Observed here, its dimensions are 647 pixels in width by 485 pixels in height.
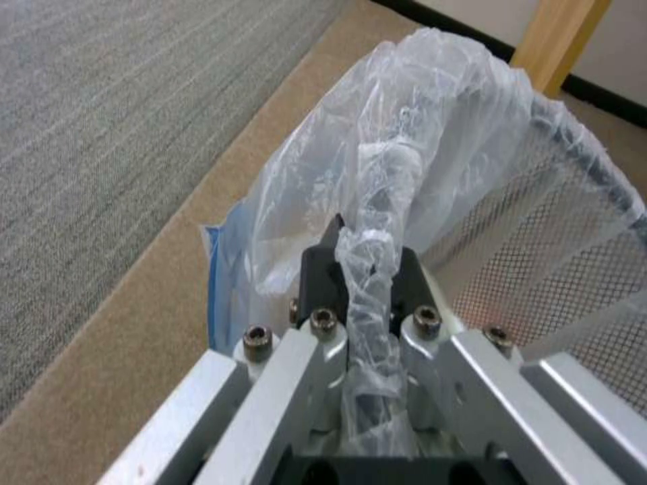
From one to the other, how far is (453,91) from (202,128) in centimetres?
63.6

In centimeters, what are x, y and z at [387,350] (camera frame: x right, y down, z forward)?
(1.9, 2.4, 9.9)

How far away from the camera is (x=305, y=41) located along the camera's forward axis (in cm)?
97.7

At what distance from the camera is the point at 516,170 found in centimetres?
18.5

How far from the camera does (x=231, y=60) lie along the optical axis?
838mm

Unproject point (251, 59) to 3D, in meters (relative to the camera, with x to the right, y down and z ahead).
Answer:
(-0.191, -0.363, 0.862)

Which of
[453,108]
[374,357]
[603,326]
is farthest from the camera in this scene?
[603,326]

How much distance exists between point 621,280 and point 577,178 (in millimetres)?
51

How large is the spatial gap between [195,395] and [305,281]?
45 mm

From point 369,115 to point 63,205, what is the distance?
0.580 m

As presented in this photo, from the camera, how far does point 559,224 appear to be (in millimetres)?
196

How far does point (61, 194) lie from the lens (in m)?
0.527

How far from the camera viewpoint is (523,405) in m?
0.067

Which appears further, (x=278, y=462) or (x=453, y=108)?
(x=453, y=108)

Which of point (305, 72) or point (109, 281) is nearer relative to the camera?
point (109, 281)

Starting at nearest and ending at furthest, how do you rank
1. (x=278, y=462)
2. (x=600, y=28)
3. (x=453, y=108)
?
(x=278, y=462), (x=453, y=108), (x=600, y=28)

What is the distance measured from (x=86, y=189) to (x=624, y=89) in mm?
1552

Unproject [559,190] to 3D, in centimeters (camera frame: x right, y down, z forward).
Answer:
(13.7, -2.3, 19.0)

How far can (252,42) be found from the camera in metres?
0.907

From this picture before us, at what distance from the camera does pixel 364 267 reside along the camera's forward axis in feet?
0.352

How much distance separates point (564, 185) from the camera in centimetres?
18.8

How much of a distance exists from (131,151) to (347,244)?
62.7cm

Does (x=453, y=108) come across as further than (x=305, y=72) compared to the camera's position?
No
